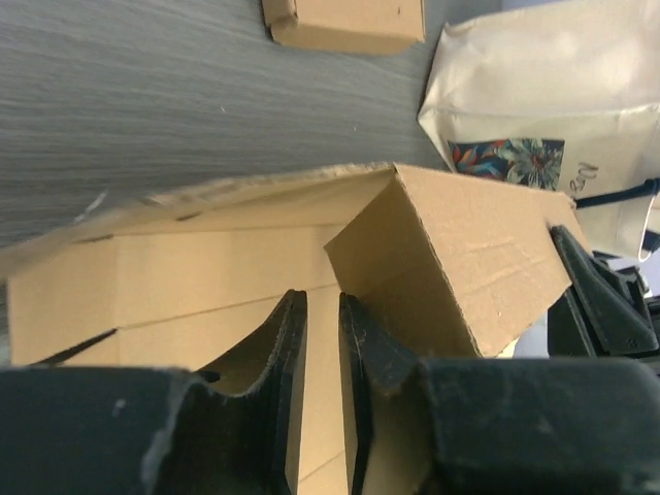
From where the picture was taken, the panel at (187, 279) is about 10.7in away.
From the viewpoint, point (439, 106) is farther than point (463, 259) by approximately 14.1in.
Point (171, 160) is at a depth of 10.2in.
